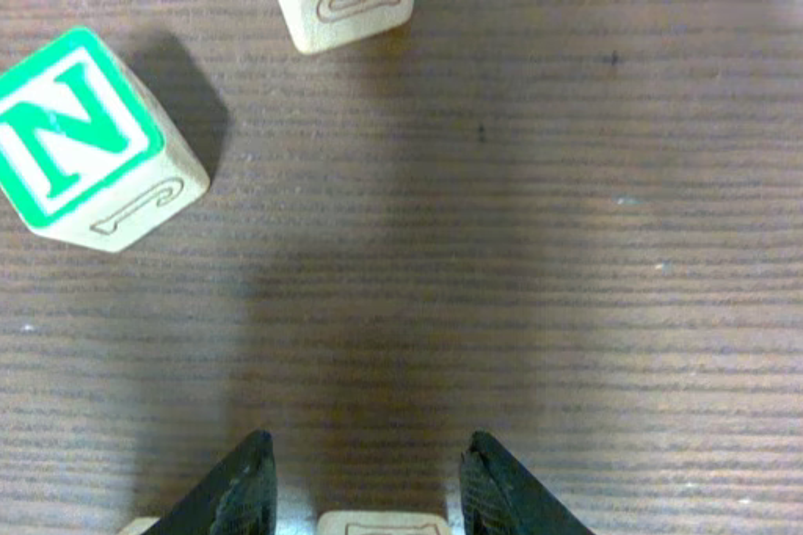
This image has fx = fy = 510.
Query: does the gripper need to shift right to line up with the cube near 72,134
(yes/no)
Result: No.
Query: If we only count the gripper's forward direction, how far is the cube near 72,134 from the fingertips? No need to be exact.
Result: 0.02 meters.
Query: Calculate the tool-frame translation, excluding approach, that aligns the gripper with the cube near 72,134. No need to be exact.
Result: Left: 0.05 meters, up: 0.06 meters.
